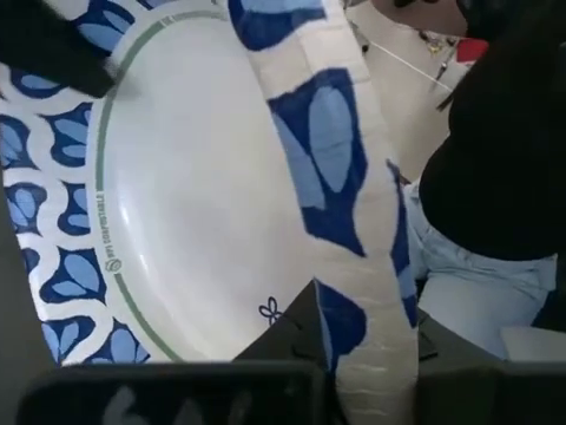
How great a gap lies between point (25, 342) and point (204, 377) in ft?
1.219

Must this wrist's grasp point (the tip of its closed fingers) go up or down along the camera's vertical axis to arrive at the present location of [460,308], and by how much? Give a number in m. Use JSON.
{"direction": "down", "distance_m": 0.150}

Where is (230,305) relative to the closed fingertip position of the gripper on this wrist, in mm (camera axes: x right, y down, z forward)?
(-39, 19, 54)

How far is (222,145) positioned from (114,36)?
5.5 cm

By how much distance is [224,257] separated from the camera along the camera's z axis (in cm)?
16.3

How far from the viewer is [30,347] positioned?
12.87 inches

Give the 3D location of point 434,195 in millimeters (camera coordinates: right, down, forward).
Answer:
(277, -31, 679)

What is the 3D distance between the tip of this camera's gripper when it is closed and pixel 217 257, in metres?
0.072

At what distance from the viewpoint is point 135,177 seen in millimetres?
171

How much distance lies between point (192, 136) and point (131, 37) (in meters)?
0.042

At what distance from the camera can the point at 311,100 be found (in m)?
0.053

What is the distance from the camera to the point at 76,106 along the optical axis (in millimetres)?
162

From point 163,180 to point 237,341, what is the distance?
0.076 m

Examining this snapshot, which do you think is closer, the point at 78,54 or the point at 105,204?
the point at 78,54

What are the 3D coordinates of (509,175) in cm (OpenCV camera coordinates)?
(33.6, -5.5, 54.1)

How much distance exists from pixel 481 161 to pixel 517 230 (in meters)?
0.125

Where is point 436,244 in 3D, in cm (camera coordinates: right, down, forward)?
(28.7, 6.1, 69.2)

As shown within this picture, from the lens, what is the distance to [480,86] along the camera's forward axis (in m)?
0.527

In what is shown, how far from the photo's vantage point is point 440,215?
26.42 inches

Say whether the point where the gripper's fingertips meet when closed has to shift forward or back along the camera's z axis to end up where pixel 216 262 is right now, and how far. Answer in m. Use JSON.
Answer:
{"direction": "forward", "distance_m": 0.056}

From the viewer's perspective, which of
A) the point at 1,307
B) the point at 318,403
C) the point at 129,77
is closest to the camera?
the point at 318,403

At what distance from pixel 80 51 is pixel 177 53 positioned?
0.033 meters

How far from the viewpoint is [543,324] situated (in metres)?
0.677

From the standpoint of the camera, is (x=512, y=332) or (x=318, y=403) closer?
(x=318, y=403)

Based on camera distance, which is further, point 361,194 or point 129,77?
point 129,77

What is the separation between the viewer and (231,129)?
6.06 inches

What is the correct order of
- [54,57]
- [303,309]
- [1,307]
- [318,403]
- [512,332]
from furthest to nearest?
[512,332]
[1,307]
[54,57]
[303,309]
[318,403]
